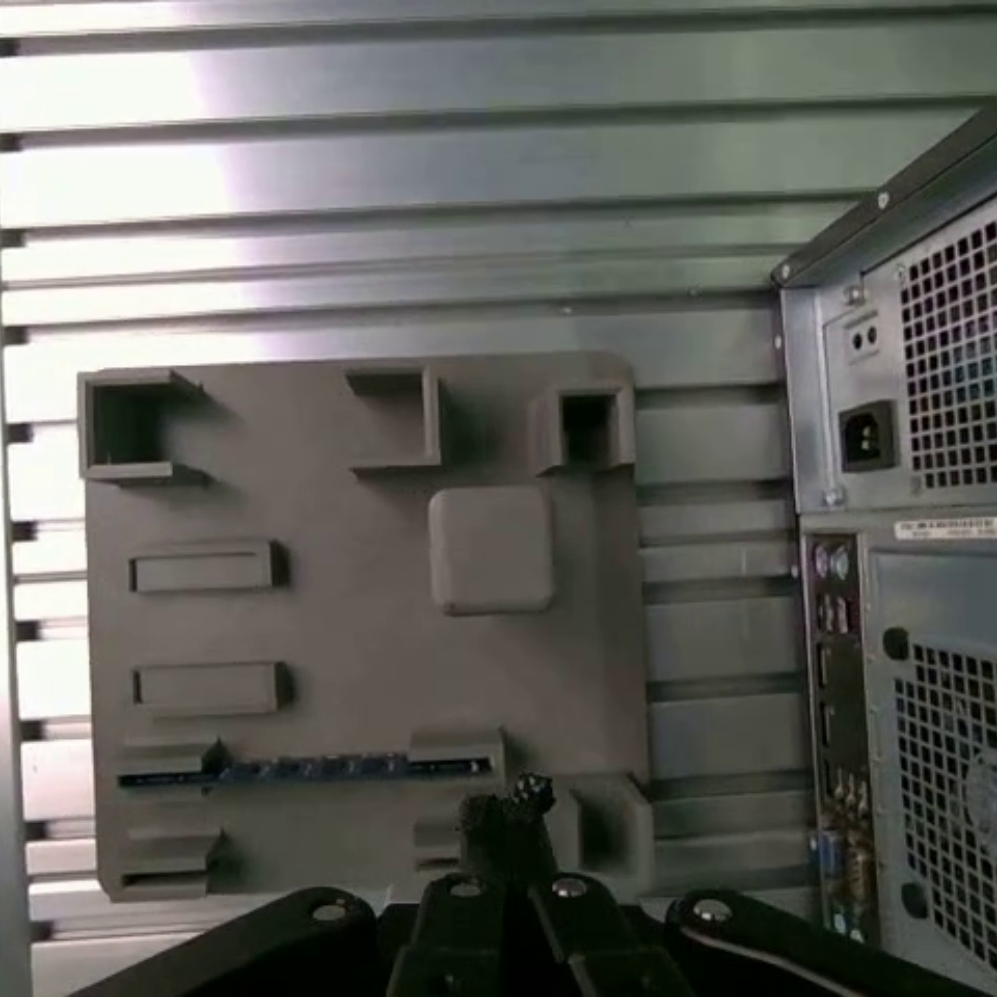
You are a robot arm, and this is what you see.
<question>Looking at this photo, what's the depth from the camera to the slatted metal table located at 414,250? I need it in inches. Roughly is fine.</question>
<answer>Its depth is about 13 inches.</answer>
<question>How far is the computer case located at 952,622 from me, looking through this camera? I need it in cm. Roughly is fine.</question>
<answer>23 centimetres, roughly.</answer>
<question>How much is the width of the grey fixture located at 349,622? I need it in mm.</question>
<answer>Something like 220 millimetres.</answer>
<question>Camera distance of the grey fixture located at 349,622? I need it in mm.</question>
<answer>About 323 millimetres from the camera.</answer>
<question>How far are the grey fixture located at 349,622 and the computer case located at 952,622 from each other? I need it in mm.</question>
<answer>Estimated: 204 millimetres.</answer>
